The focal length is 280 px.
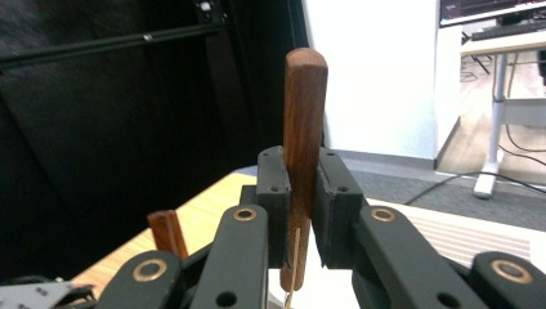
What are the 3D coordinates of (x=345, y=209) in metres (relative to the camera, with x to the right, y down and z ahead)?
(0.020, 0.015, 0.075)

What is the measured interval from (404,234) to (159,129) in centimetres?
147.1

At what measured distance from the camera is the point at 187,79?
58.34 inches

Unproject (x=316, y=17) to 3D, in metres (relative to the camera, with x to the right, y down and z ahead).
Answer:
(0.287, -0.899, 1.831)

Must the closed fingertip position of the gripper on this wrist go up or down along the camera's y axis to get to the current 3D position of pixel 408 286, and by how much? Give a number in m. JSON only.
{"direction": "down", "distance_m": 0.017}

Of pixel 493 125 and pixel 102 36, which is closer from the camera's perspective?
pixel 102 36

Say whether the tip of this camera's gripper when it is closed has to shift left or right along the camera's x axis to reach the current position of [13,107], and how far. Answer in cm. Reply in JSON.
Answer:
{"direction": "left", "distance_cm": 92.2}

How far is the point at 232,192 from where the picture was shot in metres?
0.695

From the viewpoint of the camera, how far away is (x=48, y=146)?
106.6cm

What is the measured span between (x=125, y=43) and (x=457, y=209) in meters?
1.746

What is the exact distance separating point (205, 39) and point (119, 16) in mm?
441

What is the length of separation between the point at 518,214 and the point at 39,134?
2.067 m

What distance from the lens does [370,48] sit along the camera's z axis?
1697mm

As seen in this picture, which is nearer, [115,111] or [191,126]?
[115,111]

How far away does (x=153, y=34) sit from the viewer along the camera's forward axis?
1.252 m

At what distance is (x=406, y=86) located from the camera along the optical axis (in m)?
1.666

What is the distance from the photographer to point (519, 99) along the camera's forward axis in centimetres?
145.4

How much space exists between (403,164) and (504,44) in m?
0.873

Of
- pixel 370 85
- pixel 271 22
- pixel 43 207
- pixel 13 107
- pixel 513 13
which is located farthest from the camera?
pixel 370 85

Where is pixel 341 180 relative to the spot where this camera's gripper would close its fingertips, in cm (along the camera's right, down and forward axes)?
(1.1, 0.1, -3.3)

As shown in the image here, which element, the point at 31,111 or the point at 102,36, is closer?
the point at 31,111

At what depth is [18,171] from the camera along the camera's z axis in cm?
101.5

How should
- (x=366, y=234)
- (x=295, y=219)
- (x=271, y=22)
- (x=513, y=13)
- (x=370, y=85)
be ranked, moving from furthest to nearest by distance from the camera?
(x=370, y=85)
(x=271, y=22)
(x=513, y=13)
(x=295, y=219)
(x=366, y=234)

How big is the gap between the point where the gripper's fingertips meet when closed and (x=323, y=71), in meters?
0.047

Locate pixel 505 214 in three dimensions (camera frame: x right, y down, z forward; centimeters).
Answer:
(109.6, 28.3, 130.6)

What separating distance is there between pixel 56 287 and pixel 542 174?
2080 millimetres

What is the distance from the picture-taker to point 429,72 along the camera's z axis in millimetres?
1556
